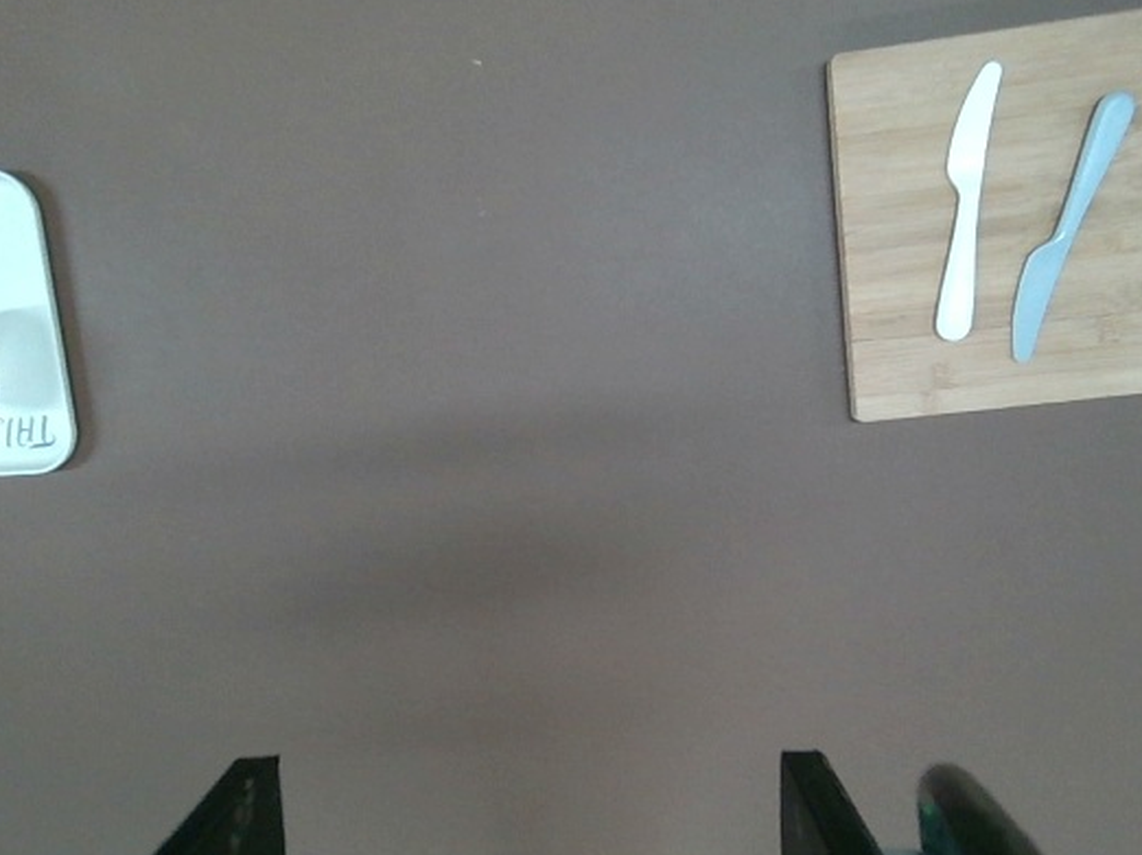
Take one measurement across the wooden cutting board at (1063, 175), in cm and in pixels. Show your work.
Physical size ≈ 24.1 cm
Edge pixels: (1048, 24), (1087, 396)
Size in pixels = √((1087 - 1048)² + (396 - 24)²) = 374 px
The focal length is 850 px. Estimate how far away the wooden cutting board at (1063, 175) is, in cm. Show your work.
Depth = focal length × physical size / size in pixels = 850 × 24.1 / 374 = 54.8 cm
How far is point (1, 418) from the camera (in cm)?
63.1
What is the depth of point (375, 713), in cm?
65.3
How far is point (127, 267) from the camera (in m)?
0.61
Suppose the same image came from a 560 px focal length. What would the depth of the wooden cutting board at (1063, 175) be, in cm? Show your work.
Depth = focal length × physical size / size in pixels = 560 × 24.1 / 374 = 36.1 cm
